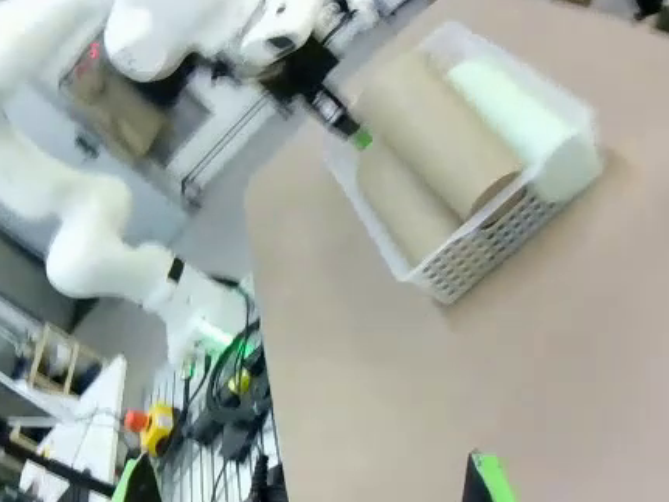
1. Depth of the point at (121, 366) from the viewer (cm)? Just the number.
129.2
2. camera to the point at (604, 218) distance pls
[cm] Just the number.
43.4
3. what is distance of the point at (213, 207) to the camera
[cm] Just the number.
398.3
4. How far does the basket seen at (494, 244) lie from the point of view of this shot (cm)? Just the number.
47.1
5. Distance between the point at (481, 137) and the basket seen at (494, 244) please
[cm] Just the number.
9.2
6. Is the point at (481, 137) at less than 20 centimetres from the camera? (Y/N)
N
